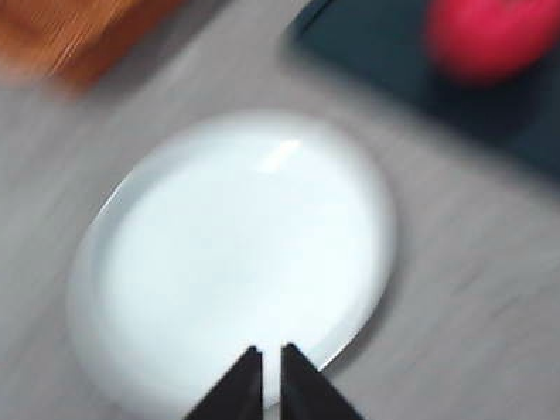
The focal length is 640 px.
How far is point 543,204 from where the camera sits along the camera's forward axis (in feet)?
1.270

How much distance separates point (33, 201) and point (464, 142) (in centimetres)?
29.5

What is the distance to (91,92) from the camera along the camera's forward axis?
49.1 cm

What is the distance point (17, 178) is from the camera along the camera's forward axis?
0.457 m

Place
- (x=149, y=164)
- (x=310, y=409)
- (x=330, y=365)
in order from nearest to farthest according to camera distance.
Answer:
(x=310, y=409) → (x=330, y=365) → (x=149, y=164)

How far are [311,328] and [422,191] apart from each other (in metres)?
0.114

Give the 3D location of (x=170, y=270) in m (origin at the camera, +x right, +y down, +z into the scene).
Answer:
(-0.068, 0.038, 0.396)

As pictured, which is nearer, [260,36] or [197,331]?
[197,331]

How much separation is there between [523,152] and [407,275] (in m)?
0.110

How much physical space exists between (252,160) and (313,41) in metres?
0.114

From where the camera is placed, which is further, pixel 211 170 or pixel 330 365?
pixel 211 170

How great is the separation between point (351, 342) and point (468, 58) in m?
0.193

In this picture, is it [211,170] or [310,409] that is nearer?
[310,409]

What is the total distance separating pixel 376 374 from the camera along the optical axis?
34.9cm

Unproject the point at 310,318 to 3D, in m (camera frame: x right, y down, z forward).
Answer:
(0.018, 0.063, 0.367)

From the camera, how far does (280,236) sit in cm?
39.8

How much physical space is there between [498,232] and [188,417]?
1.060 ft

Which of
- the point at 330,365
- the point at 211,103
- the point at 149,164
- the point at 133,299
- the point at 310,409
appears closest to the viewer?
the point at 310,409

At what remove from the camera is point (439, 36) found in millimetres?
415

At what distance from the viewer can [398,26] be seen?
1.558 ft

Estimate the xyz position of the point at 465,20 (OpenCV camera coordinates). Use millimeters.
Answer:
(113, -115, 391)

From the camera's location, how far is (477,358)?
0.346 metres

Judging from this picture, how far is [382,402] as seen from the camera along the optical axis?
13.40 inches
